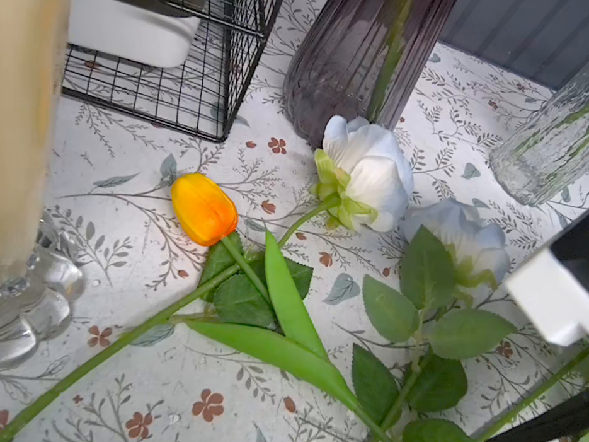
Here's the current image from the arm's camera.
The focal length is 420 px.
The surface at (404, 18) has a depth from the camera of 29.6 cm.
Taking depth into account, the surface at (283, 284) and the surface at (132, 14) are 18.4 cm apart.
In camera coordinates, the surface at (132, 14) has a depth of 28.4 cm.
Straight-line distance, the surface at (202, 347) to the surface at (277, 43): 29.4 cm.
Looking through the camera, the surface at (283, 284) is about 26.4 cm away.
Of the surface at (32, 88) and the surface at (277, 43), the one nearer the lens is the surface at (32, 88).
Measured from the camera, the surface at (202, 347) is 24.5 cm away.
